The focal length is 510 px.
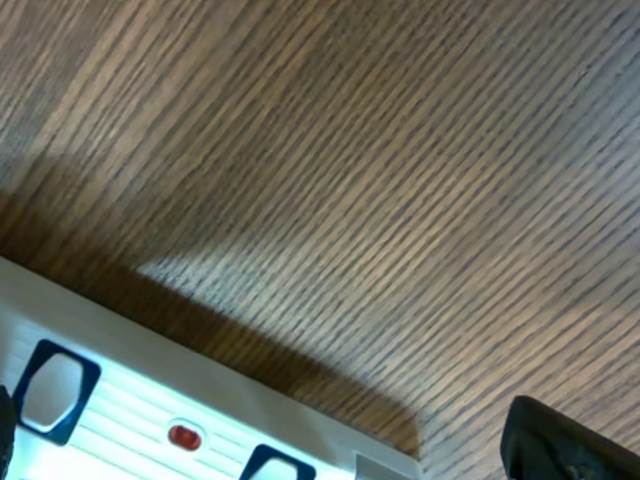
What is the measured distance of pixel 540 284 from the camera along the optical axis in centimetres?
12.4

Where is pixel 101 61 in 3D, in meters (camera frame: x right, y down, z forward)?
(-0.048, -0.039, 0.106)

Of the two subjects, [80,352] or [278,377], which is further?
[278,377]

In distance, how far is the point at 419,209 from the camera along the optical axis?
0.386ft

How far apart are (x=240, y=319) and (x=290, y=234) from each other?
0.085 feet

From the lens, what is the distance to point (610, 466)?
73 millimetres

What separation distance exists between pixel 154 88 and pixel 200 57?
0.49 inches

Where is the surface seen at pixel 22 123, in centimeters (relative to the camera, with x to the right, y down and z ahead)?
(-6.9, -2.7, 11.0)

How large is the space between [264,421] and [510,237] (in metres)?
0.070

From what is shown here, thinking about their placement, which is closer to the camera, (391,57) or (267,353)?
(391,57)

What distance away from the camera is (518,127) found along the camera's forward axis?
0.367 feet

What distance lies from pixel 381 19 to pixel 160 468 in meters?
0.109

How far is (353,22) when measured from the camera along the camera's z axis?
104 mm

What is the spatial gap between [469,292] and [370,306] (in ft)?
0.076

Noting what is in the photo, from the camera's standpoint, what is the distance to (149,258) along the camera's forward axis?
0.121 meters

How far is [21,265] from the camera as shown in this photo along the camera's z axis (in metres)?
0.121

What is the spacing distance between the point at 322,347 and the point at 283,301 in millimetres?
16

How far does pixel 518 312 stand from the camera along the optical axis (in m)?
0.126

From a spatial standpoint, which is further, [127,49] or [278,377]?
[278,377]

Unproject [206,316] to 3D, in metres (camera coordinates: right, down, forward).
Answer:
(-0.029, 0.019, 0.127)

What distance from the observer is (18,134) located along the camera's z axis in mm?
111
